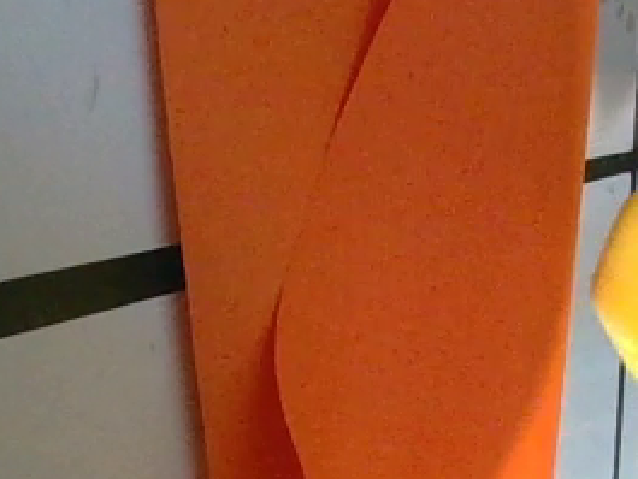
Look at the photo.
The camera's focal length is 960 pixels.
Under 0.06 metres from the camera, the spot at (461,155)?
No.

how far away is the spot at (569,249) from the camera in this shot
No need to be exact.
0.12 metres.

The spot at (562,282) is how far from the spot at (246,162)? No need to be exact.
0.05 metres.

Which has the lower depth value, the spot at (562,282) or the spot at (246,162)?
The spot at (246,162).

